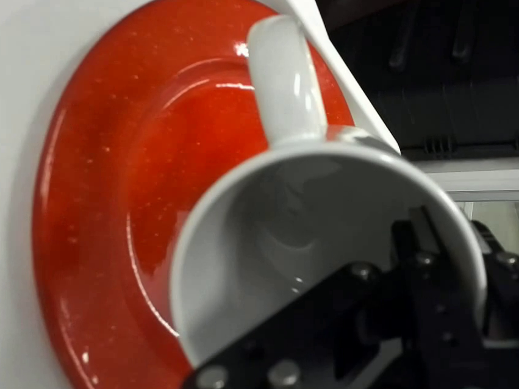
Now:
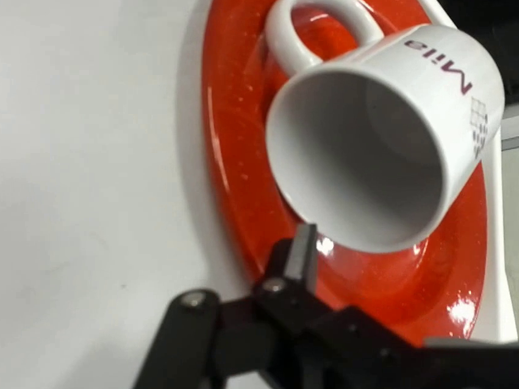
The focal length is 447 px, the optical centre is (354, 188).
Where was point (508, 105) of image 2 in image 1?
[447, 161]
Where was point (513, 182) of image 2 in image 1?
hidden
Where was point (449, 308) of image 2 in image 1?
hidden
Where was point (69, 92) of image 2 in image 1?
out of view
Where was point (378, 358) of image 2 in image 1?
on the gripper
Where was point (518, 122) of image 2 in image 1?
[454, 178]
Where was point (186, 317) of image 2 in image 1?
on the gripper
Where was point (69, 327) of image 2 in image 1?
out of view
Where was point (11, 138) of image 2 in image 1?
out of view
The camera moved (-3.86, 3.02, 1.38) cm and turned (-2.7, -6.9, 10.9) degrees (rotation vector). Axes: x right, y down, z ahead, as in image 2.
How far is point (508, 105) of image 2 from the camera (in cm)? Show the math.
In image 1: (447, 161)
Lens distortion: small
With the camera's turn undone = (447, 161) rotated by (2.7, 6.9, -10.9) degrees = (496, 116)
Shift in x = 496 - 508 = -12 px
Pixels from centre = 496 - 354 = 142 px
Depth = (focal length * move right - pixels from centre * move ahead) / shift = (447 * (-3.86) - 142 * 1.38) / (-12) = (-1725.42 - 195.96) / (-12) = -1921.38 / (-12) = 160.1 cm
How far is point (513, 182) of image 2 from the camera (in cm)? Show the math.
In image 1: hidden, so can't triangulate
Depth by eye: about 307.0 cm
